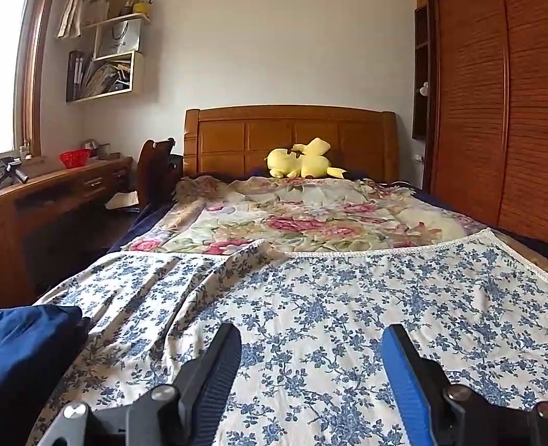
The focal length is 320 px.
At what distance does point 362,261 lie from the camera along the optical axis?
860 millimetres

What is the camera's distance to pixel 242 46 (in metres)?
1.96

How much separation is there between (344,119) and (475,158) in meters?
0.97

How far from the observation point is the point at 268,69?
2.01 meters

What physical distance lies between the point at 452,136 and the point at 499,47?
0.62m

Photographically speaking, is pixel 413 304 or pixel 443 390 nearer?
pixel 443 390

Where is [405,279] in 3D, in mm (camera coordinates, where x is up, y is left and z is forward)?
(-139, -333, 744)

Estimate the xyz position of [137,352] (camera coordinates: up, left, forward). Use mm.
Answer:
(-215, 241, 478)

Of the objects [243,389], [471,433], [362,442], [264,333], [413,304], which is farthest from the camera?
[413,304]

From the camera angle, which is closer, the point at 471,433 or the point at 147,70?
the point at 471,433

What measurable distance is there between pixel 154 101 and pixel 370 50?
156.8 cm

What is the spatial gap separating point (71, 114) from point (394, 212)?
2172 mm

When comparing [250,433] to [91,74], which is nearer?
[250,433]

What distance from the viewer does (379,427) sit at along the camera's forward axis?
313 millimetres

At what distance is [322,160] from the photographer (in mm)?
1900

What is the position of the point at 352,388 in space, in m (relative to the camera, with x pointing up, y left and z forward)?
(-0.238, -0.109, 0.402)

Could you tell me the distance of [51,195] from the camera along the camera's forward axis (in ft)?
4.04

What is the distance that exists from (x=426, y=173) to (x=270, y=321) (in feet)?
5.28

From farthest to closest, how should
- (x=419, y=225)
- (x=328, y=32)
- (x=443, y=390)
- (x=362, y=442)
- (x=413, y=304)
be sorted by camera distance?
(x=328, y=32) → (x=419, y=225) → (x=413, y=304) → (x=362, y=442) → (x=443, y=390)

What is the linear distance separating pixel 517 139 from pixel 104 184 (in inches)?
85.02

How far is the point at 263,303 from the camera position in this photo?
65.9 cm

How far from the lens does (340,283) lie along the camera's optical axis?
742 millimetres

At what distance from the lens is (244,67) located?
2001 millimetres
